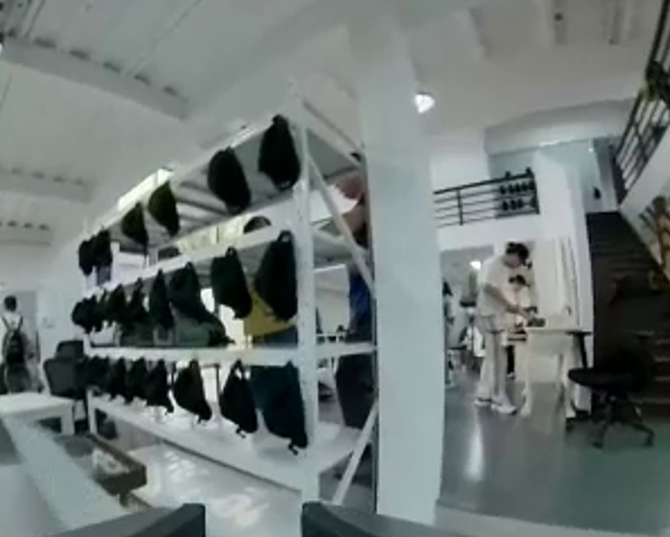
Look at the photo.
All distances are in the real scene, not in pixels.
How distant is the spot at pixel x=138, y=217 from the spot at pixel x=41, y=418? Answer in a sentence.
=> It's about 3.8 ft.
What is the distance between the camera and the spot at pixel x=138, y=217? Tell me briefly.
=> Depth: 5.2 ft.
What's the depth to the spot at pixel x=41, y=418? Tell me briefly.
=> 3.9 ft or so.
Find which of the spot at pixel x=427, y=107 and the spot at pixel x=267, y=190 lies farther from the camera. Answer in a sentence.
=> I'd go with the spot at pixel x=427, y=107.
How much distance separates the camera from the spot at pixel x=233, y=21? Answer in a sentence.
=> That's 5.8 ft.
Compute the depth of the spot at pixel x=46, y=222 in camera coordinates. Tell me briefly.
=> Close to 12.5 ft.
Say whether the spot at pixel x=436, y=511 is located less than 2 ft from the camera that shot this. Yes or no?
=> No.
